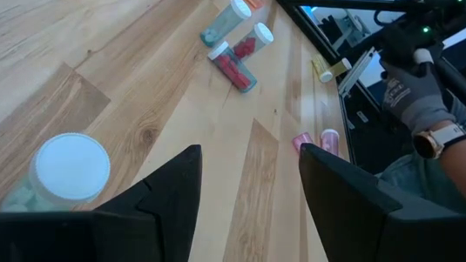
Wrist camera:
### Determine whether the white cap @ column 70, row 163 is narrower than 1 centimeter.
no

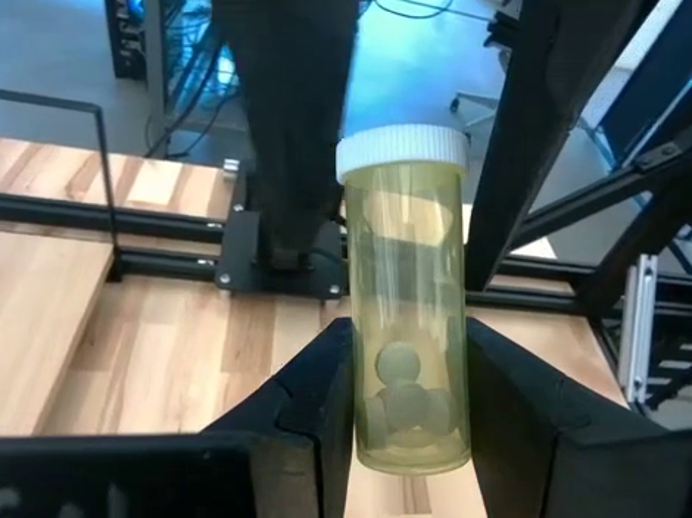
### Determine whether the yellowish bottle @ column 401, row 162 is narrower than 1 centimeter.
no

